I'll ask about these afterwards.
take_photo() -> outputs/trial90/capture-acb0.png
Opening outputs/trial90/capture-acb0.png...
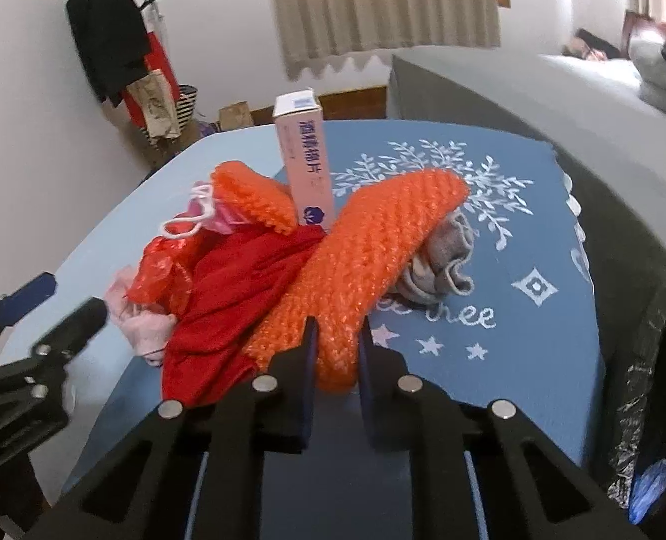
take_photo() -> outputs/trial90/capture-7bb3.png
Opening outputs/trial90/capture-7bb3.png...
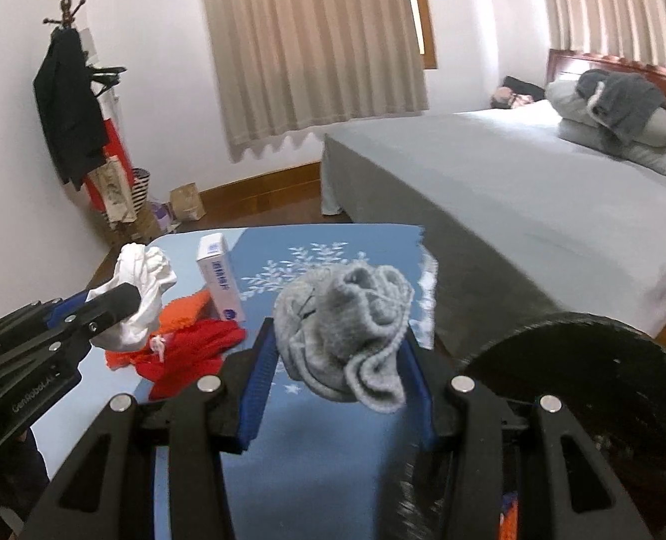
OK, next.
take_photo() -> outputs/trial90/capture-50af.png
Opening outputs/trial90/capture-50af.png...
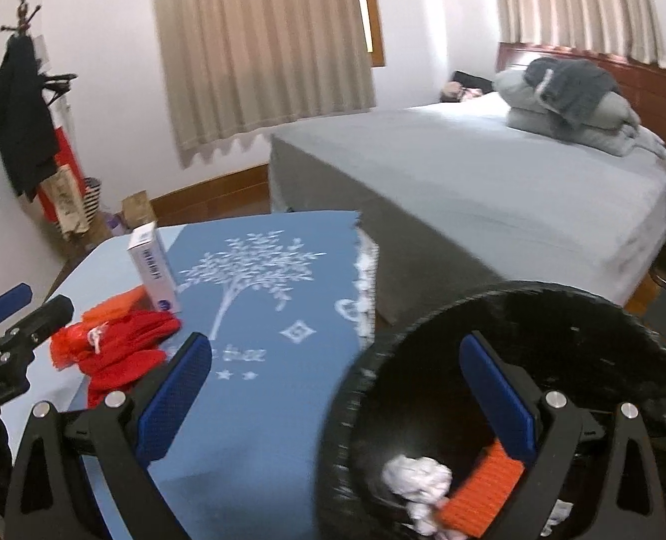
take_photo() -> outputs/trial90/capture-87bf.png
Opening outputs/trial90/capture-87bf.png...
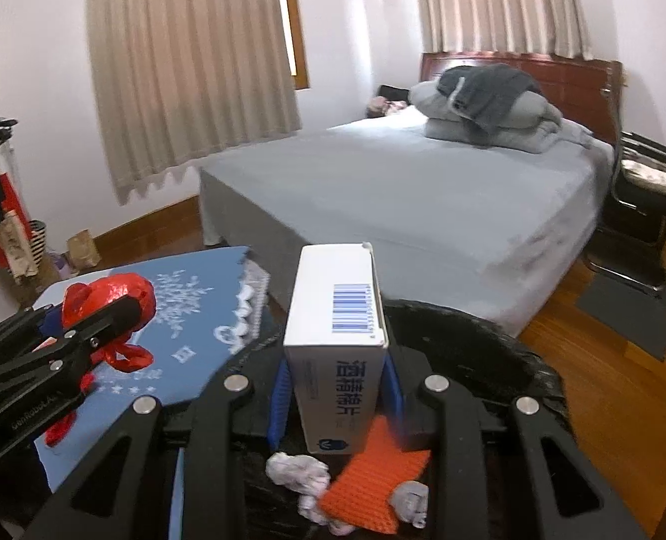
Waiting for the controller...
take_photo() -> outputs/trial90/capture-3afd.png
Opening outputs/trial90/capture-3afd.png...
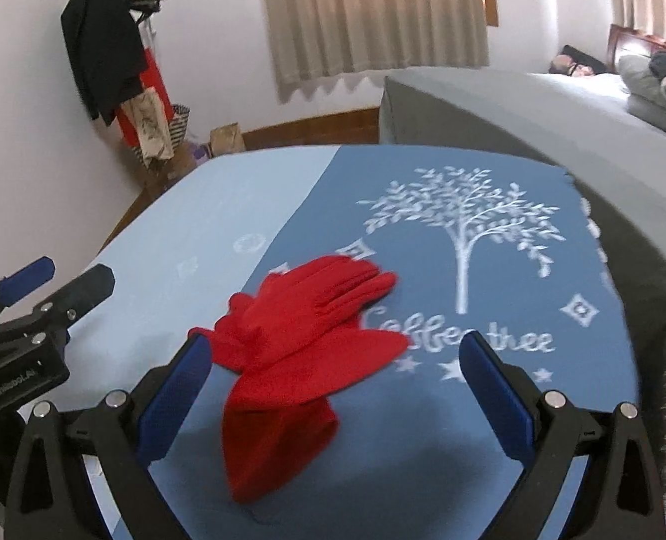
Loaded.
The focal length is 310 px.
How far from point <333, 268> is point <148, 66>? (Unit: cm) 116.7
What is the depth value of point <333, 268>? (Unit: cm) 19.7
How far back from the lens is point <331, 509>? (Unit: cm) 11.8
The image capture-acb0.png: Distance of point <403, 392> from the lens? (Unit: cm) 7.5
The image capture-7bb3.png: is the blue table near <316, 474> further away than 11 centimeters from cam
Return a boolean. true
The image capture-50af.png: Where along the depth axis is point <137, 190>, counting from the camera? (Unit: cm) 186.8
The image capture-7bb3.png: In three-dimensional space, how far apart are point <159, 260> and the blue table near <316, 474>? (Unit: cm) 20.3
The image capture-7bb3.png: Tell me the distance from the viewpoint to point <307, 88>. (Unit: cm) 185.6
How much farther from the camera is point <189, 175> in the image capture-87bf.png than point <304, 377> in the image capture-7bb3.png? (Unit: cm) 194.8
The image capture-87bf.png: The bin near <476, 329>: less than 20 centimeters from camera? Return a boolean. false
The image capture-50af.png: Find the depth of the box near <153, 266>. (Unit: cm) 30.3
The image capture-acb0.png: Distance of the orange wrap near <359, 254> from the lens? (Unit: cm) 13.2
